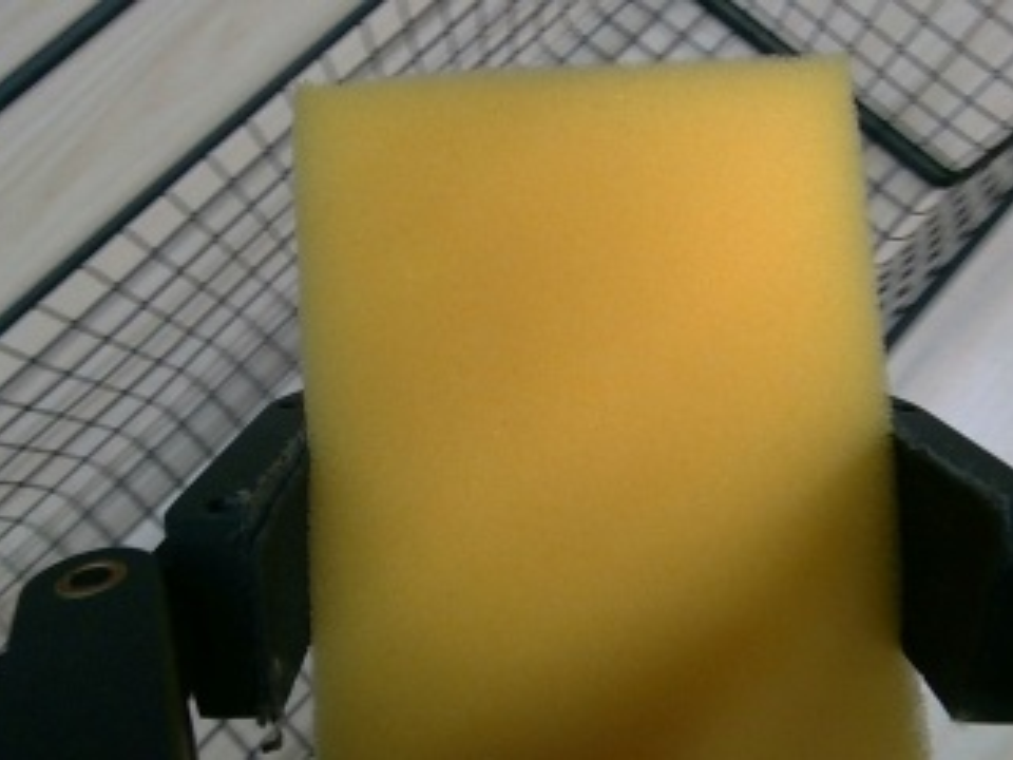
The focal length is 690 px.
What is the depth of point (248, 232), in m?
0.235
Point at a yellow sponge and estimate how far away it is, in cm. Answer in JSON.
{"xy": [584, 413], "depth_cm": 7.2}
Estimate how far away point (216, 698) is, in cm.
6.7
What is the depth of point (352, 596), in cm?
7.3
